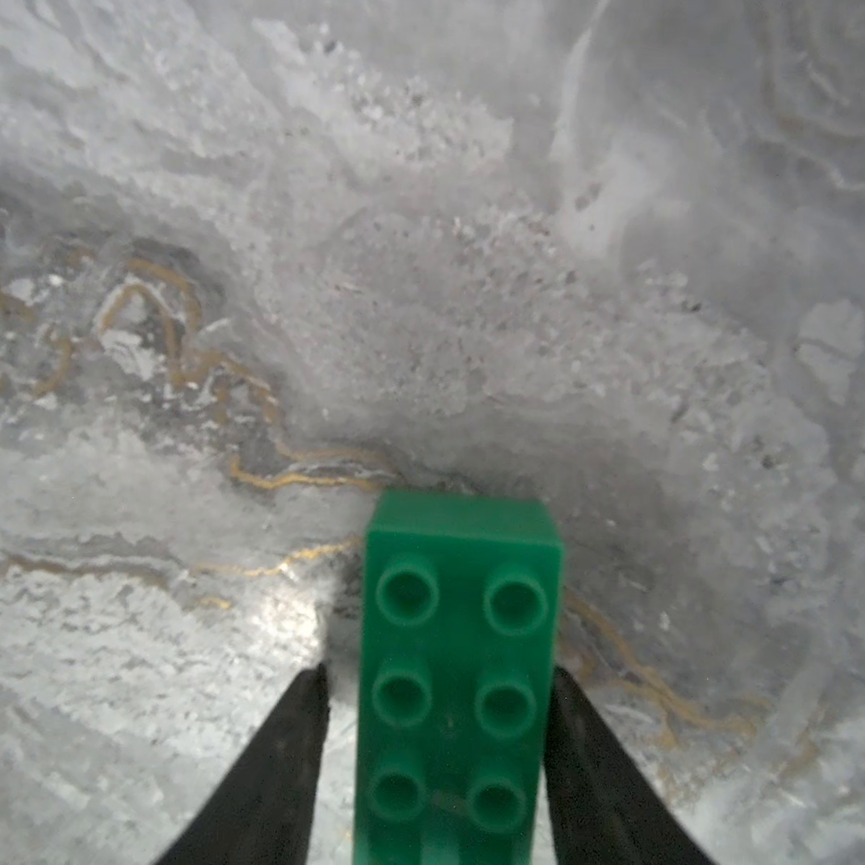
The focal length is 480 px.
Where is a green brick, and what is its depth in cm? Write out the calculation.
Pixel: (464, 560)
Endpoints: (360, 676), (549, 688)
Size in pixels = sqrt((549 - 360)^2 + (688 - 676)^2) = 189 px
Real size ≈ 3.1 cm
Distance from the camera = focal length * real size / size in pixels = 480 * 3.1 / 189 = 7.9 cm
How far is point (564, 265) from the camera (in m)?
0.087
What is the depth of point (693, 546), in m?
0.094
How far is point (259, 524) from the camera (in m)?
0.097
